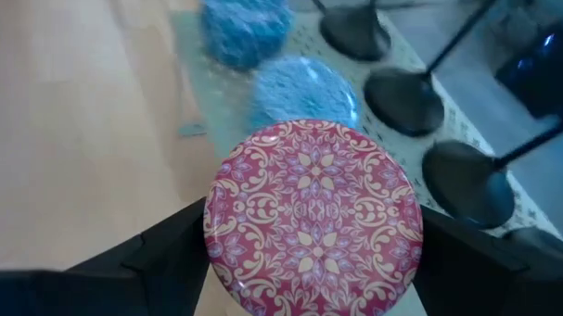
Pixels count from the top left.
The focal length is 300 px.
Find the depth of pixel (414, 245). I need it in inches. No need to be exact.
The camera is 3in from pixel (414, 245).
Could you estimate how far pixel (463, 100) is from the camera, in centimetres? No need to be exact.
Depth: 201cm.
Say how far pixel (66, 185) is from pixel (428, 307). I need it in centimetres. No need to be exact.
About 30cm, straight-line.
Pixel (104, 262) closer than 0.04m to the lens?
No
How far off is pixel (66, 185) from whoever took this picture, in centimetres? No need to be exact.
The camera is 27cm from pixel (66, 185).
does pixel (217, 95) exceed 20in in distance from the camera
No
